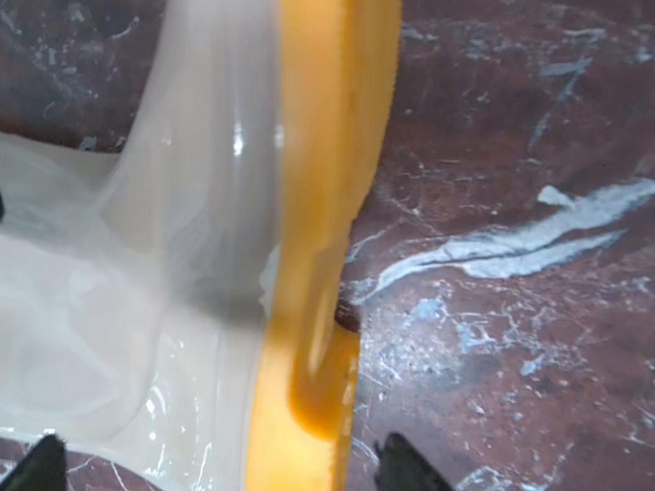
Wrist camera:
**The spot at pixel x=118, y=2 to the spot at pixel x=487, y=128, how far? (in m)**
around 0.157 m

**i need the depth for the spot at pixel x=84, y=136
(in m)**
around 0.179 m

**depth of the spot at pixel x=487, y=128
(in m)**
around 0.164 m

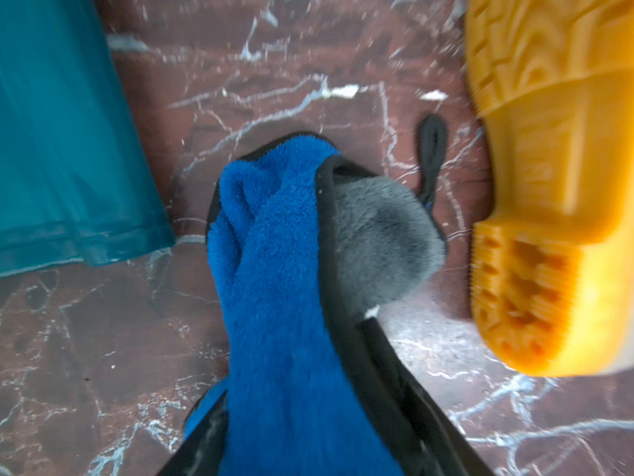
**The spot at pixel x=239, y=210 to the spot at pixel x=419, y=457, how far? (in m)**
around 0.114 m

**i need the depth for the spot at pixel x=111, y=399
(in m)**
around 0.162 m

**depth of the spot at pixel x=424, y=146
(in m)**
around 0.160 m

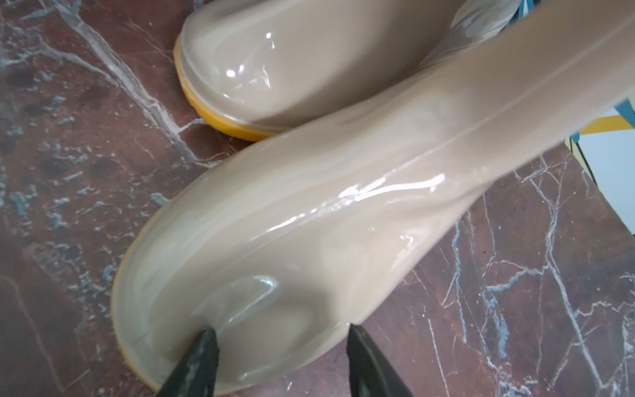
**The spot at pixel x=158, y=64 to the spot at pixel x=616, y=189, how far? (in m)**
around 0.476 m

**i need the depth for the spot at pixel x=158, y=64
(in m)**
around 0.139 m

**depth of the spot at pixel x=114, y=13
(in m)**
around 0.134 m

